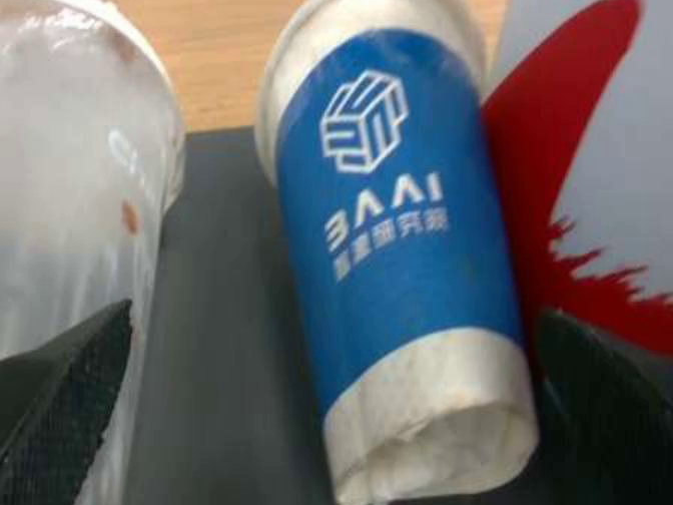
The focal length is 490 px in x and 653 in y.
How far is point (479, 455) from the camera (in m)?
0.135
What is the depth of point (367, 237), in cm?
13.2
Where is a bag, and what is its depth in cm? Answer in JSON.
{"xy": [669, 133], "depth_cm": 10.8}
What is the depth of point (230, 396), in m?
0.173
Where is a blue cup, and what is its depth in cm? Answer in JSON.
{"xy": [399, 232], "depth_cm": 12.8}
